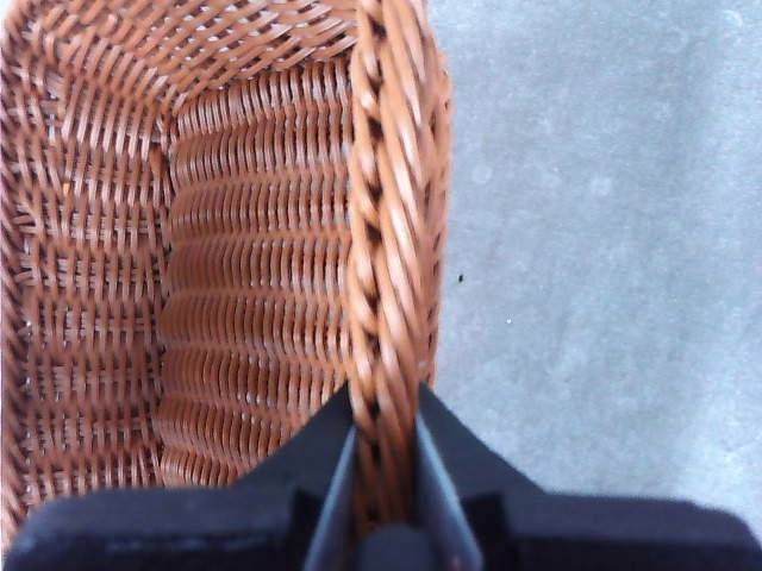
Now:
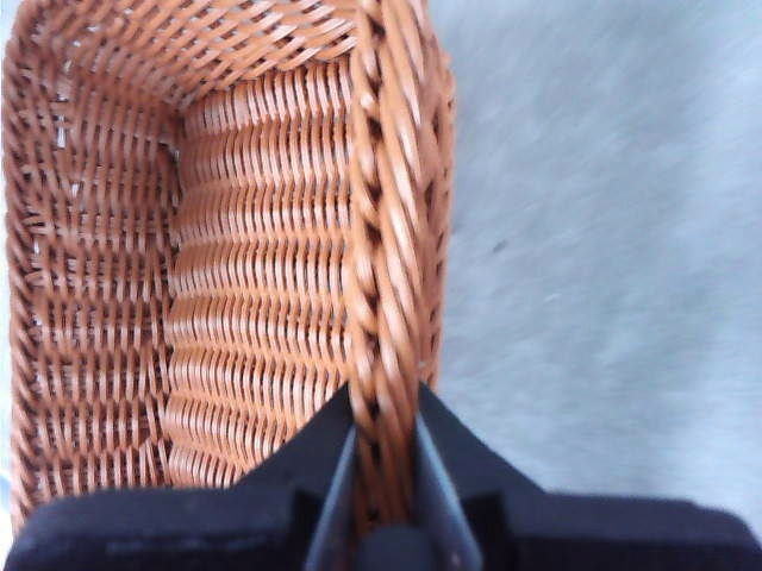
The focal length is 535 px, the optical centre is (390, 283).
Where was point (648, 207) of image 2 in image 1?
[587, 233]
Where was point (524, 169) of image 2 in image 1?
[476, 207]
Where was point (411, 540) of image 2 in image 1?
on the gripper
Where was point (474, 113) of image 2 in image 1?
hidden
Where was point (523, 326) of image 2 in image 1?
[487, 348]
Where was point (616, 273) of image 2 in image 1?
[564, 293]
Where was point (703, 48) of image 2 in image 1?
[621, 90]
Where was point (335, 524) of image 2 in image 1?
on the gripper
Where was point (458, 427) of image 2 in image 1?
on the gripper
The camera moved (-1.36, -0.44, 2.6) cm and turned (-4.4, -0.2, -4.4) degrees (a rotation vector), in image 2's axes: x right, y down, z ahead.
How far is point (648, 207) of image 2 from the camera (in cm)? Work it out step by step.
In image 1: (587, 233)
Lens distortion: small
Without the rotation = (587, 233) rotated by (4.4, 0.2, 4.4) degrees = (596, 207)
Parallax in x = 596 - 648 = -52 px
Pixels from centre = 596 - 390 = 206 px
Depth = (focal length · move right - pixels from centre · move ahead) / parallax = (535 · (-1.36) - 206 · 2.6) / (-52) = (-727.6 - 535.6) / (-52) = -1263.2 / (-52) = 24.3 cm
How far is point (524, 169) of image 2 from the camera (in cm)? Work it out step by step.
In image 1: (476, 207)
Lens distortion: small
Without the rotation = (476, 207) rotated by (4.4, 0.2, 4.4) degrees = (486, 172)
Parallax in x = 486 - 524 = -38 px
Pixels from centre = 486 - 390 = 96 px
Depth = (focal length · move right - pixels from centre · move ahead) / parallax = (535 · (-1.36) - 96 · 2.6) / (-38) = (-727.6 - 249.6) / (-38) = -977.2 / (-38) = 25.7 cm
